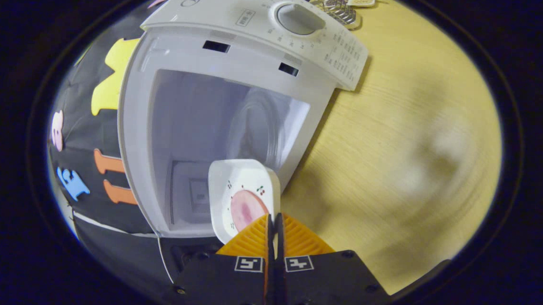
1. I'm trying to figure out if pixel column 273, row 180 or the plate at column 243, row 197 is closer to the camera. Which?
pixel column 273, row 180
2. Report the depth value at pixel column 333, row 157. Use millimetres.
around 192 millimetres
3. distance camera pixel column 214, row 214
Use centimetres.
around 19.6 centimetres
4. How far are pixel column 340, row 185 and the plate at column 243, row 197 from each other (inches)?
around 4.7 inches
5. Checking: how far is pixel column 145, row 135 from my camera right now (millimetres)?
around 110 millimetres
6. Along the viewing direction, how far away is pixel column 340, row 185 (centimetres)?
around 17.5 centimetres
